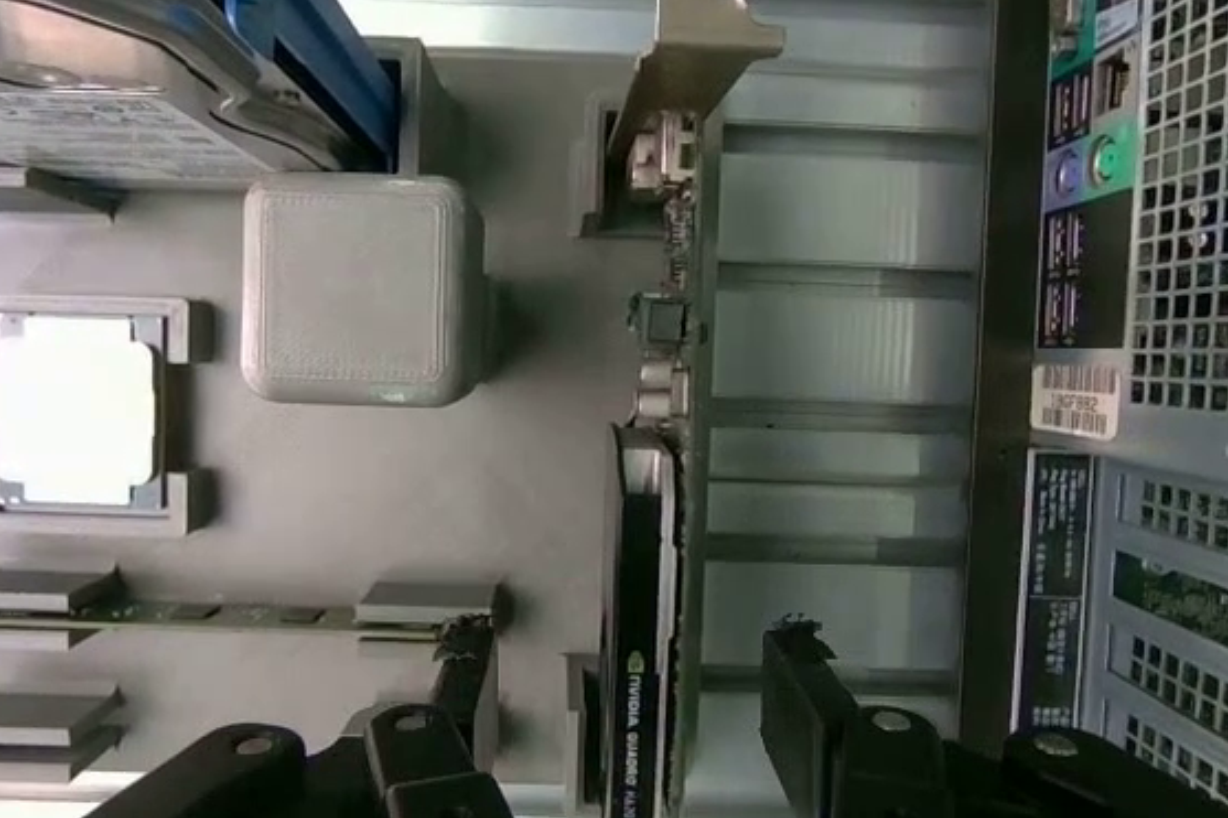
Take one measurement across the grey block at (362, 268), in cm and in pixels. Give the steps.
Physical span ~ 2.8 cm
Endpoints: (362, 175), (362, 404)
Apparent span = 404 - 175 = 229 px
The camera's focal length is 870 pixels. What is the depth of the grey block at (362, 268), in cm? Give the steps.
Depth = focal length * physical span / apparent span = 870 * 2.8 / 229 = 10.6 cm
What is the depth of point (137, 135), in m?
0.173
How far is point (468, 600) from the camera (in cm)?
23.5
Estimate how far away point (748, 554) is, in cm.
25.7
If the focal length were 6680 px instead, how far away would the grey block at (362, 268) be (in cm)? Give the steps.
Depth = focal length * physical span / apparent span = 6680 * 2.8 / 229 = 81.7 cm
